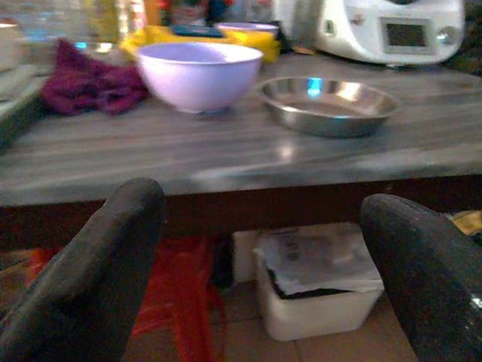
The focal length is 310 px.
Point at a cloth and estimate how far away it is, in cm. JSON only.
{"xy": [84, 83], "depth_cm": 34.9}
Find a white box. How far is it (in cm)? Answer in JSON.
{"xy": [290, 320], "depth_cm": 83.3}
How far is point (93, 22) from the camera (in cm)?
68.9
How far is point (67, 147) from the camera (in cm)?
27.1
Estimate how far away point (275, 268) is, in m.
0.771
